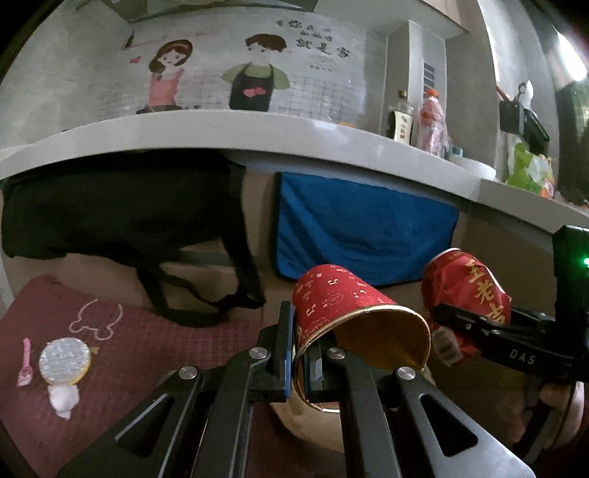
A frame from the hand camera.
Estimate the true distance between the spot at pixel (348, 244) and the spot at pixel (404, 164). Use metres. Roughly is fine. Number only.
0.15
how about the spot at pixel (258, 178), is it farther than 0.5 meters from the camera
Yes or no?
No.
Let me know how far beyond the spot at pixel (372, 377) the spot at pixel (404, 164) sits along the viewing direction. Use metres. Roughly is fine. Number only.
0.24
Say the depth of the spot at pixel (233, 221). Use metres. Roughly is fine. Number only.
0.27
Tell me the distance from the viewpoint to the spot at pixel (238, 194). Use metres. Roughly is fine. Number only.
0.26
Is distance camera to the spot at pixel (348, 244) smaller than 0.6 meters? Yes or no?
Yes.
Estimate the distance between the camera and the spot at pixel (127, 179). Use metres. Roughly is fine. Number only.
0.26
